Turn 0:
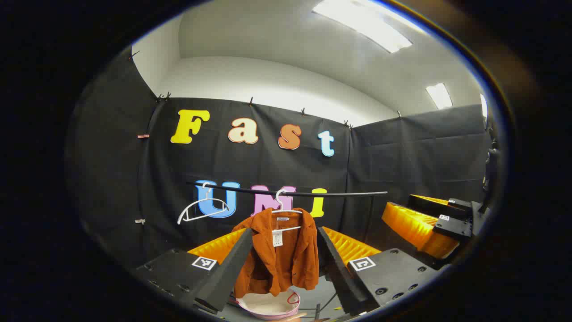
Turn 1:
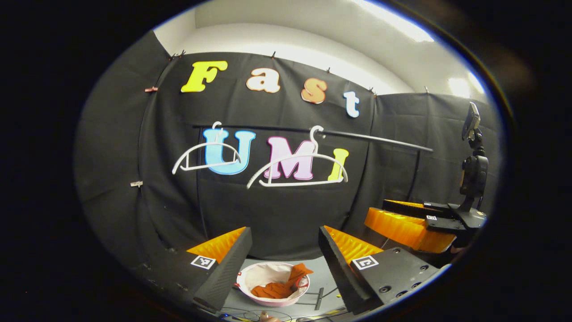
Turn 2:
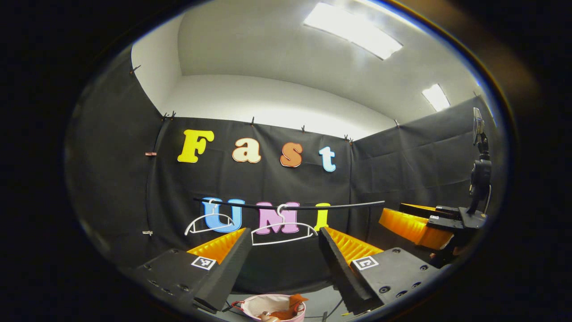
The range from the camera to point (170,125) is 100cm.
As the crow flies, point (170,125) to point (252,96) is 106cm.
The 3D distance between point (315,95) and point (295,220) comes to 193cm.
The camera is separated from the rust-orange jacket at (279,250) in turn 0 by 56cm.
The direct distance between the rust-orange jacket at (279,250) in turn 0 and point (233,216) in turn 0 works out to 52cm.
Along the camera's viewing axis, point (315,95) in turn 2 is 191cm out.
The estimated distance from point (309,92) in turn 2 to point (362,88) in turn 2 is 92cm.
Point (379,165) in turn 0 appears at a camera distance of 97cm.
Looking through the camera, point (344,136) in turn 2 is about 143cm away.
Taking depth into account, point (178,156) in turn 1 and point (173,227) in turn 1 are 67cm apart.
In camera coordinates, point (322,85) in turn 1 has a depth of 90cm.
